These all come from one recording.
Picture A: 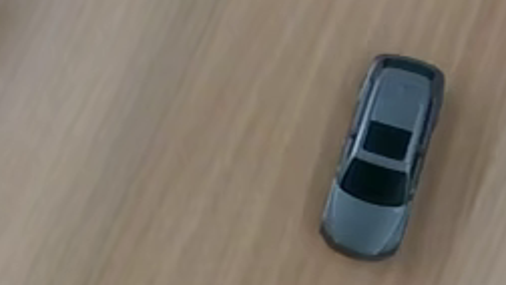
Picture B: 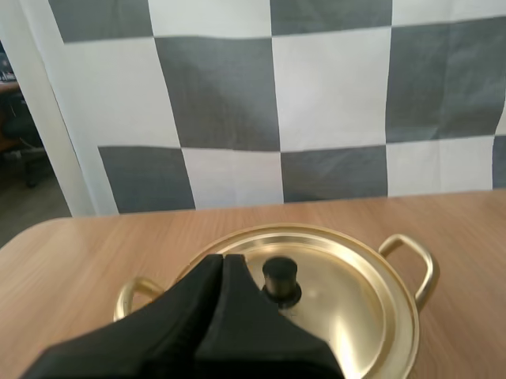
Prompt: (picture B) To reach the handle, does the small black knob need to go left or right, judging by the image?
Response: left

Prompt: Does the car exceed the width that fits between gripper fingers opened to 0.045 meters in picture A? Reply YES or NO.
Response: NO

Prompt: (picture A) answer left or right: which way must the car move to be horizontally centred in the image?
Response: left

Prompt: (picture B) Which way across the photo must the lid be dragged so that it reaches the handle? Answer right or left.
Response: left

